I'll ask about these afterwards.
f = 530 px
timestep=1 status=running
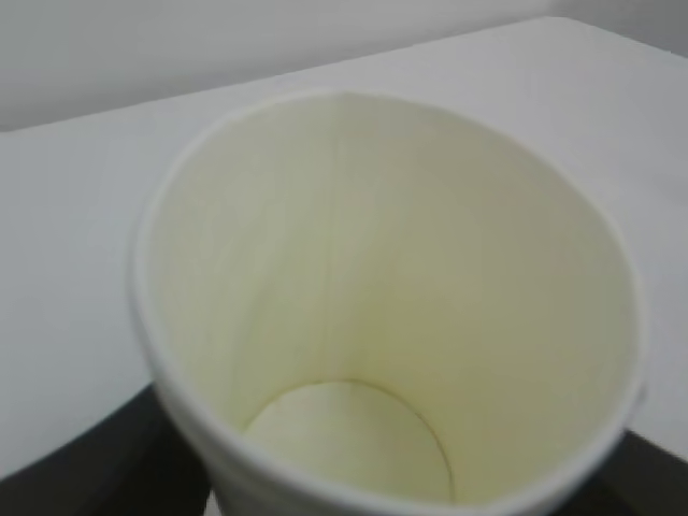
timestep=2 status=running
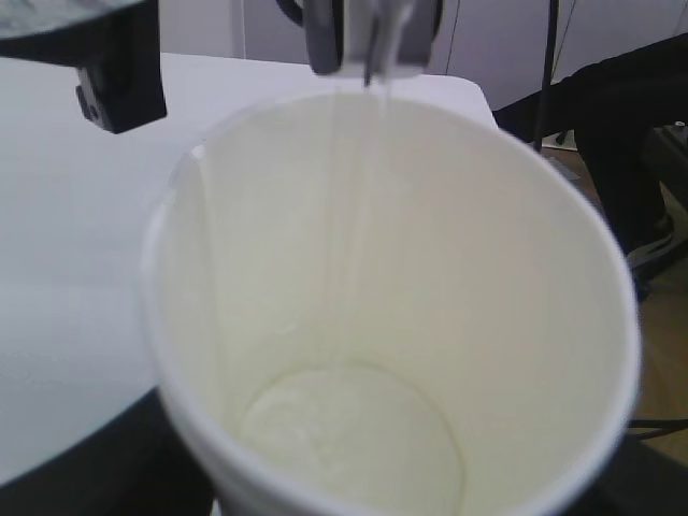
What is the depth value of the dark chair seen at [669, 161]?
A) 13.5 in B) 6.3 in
A
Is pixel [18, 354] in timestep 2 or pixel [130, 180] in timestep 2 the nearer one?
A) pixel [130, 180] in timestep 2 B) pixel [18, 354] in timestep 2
B
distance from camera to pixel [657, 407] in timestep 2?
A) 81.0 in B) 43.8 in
B
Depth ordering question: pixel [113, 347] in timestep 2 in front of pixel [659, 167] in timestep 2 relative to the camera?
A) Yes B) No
A
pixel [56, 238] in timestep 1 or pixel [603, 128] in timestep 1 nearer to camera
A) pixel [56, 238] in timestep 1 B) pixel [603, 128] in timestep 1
A
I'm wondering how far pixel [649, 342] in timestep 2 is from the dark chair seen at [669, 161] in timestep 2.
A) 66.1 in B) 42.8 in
B
